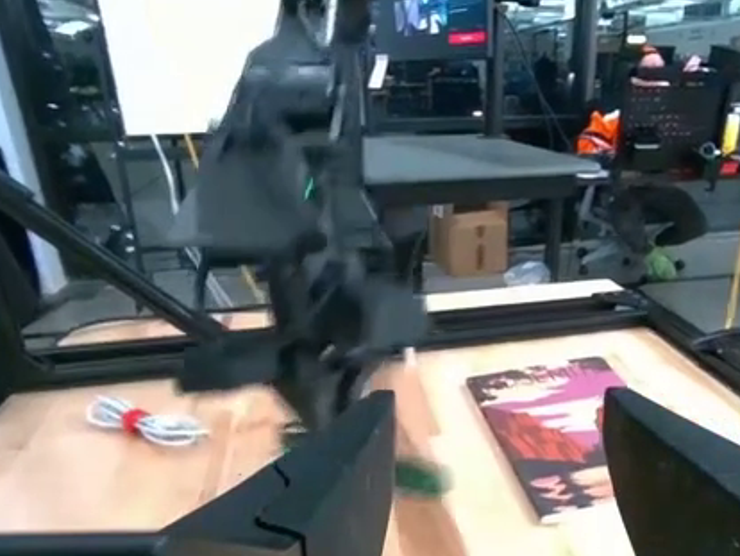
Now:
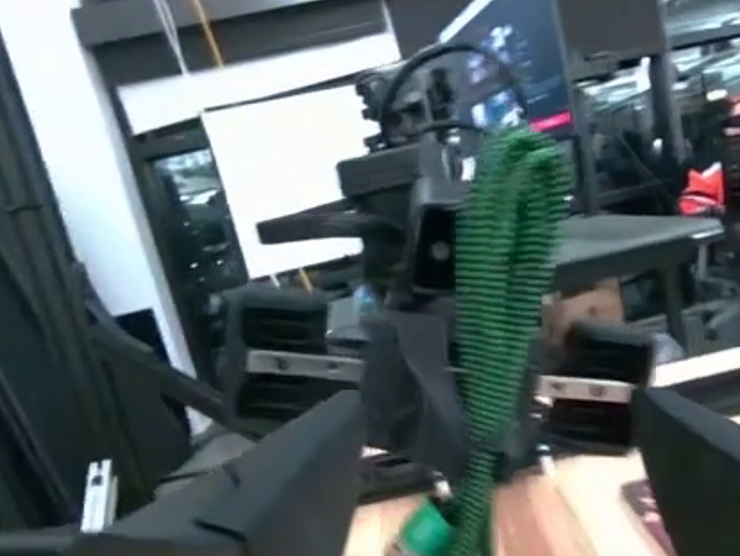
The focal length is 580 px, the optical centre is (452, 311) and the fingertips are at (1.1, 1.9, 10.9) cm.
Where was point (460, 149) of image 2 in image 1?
[374, 44]
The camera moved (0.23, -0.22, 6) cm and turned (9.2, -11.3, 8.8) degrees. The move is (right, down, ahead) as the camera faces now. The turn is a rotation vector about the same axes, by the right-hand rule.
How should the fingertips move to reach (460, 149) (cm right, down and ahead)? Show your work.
Same point in image 1: (374, 44)
Lens distortion: small
Corrected for the turn = (374, 44) rotated by (-9.2, 11.3, -8.8) degrees = (459, 158)
Parallax in y = 158 − 149 = 9 px, too small to triangulate
Depth by eye ≈ 29.1 cm
Right of the camera = (x − centre x) × depth / focal length = (460 − 452) × 29.1 / 580 = 0.4 cm
Down from the camera = (y − centre y) × depth / focal length = (149 − 311) × 29.1 / 580 = -8.1 cm
From the fingertips = (right, down, depth) − fingertips = (0.4, -8.1, 29.1) − (1.1, 1.9, 10.9) = (-0.7, -10.0, 18.2) cm
Between the fingers? no
